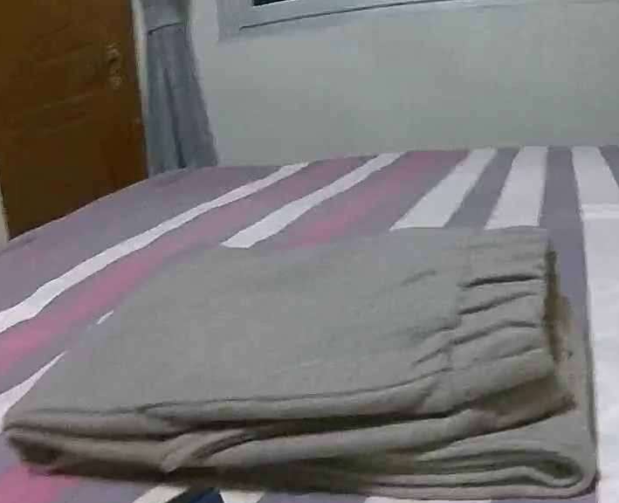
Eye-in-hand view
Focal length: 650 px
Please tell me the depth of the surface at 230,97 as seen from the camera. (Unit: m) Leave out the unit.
2.235

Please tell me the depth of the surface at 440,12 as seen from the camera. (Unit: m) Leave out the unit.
1.939

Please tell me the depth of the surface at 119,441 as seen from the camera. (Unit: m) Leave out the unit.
0.269

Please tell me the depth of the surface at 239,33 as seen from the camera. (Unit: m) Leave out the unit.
2.180

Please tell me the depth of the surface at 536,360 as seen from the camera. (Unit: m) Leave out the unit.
0.229

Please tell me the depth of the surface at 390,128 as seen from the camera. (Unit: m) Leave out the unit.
2.067

